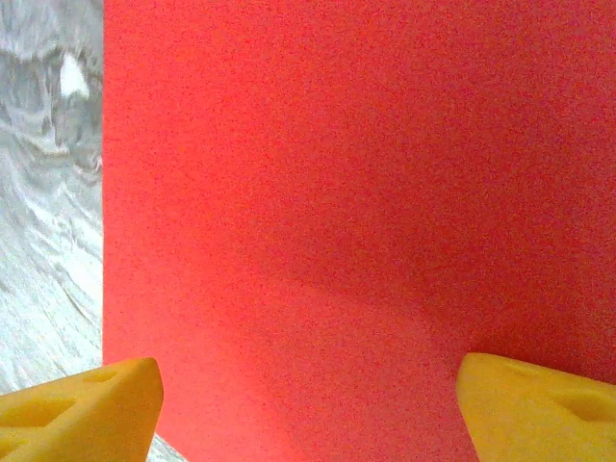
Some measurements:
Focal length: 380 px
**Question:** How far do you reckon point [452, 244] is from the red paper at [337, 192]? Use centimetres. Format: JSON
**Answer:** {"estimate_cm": 3.2}

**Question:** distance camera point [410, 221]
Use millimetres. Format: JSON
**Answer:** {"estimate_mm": 93}

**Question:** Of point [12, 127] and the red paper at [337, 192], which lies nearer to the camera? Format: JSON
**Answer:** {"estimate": "red paper at [337, 192]"}

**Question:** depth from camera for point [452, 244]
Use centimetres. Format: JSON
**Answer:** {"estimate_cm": 8.8}

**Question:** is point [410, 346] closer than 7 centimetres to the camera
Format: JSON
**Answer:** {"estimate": false}

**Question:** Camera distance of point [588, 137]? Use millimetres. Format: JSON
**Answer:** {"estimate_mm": 72}

